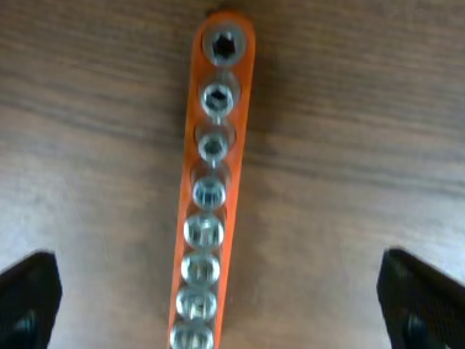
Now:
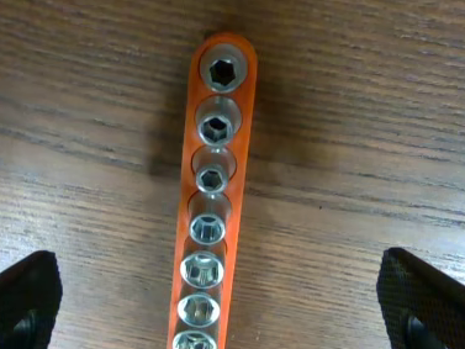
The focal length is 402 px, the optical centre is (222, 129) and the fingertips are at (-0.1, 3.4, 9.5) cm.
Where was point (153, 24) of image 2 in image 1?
[157, 2]
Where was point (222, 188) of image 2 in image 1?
[223, 156]
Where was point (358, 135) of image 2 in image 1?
[351, 108]
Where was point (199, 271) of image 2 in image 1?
[200, 234]
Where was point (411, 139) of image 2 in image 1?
[400, 113]
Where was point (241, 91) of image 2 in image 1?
[240, 65]
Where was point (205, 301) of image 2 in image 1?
[206, 263]
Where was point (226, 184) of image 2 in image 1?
[226, 152]
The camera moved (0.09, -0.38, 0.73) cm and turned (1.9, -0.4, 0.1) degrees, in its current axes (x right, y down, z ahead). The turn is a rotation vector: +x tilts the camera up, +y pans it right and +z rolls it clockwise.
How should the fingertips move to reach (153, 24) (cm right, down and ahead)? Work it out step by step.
Same point in image 1: (157, 2)
Lens distortion: small
With the camera's turn undone = (157, 2) rotated by (-1.9, 0.4, -0.1) degrees = (160, 17)
Shift in x = 160 - 153 = 7 px, too small to triangulate
Estimated depth ≈ 10.4 cm
Right of the camera = (x - centre x) × depth / focal length = (153 - 222) × 10.4 / 402 = -1.8 cm
Down from the camera = (y - centre y) × depth / focal length = (24 - 129) × 10.4 / 402 = -2.7 cm
Offset = (right, down, depth) - fingertips = (-1.8, -2.7, 10.4) - (-0.1, 3.4, 9.5) = (-1.7, -6.1, 0.9) cm
Is that point where the fingertips would close? no
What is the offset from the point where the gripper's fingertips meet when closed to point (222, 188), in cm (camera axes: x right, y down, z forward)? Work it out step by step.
Same point in image 1: (223, 156)
Lens distortion: small
With the camera's turn undone = (223, 156) rotated by (-1.9, 0.4, -0.1) degrees = (226, 169)
Shift in y = 169 - 188 = -19 px
Pixels from centre = 169 - 129 = 40 px
Depth = (focal length × move down - pixels from centre × move ahead) / shift = (402 × (-0.38) - 40 × 0.73) / (-19) = (-152.76 - 29.2) / (-19) = -181.96 / (-19) = 9.6 cm
Right of the camera = (x - centre x) × depth / focal length = (222 - 222) × 9.6 / 402 = 0.0 cm
Down from the camera = (y - centre y) × depth / focal length = (188 - 129) × 9.6 / 402 = 1.4 cm
Offset = (right, down, depth) - fingertips = (0.0, 1.4, 9.6) - (-0.1, 3.4, 9.5) = (0.1, -2.0, 0.1) cm
Is that point where the fingertips would close? maybe
